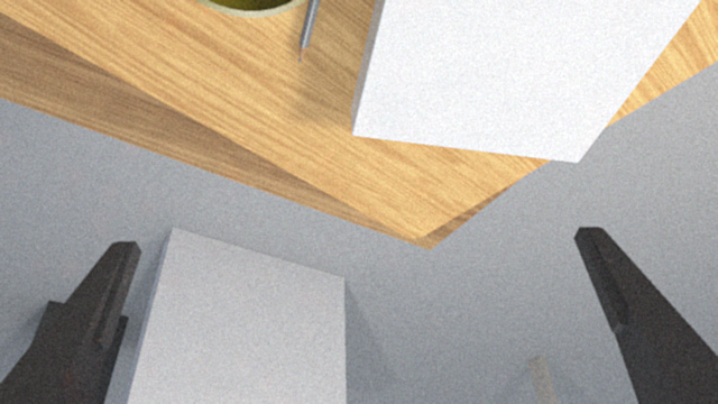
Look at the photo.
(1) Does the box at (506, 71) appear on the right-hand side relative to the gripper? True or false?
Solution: true
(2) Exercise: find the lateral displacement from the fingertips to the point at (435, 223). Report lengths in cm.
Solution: right by 8.7 centimeters
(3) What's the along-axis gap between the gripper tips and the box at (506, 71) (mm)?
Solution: ~215 millimeters
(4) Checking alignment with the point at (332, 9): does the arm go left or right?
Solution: left
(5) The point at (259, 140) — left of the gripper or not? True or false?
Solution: true
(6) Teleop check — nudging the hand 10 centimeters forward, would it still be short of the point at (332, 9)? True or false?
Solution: true
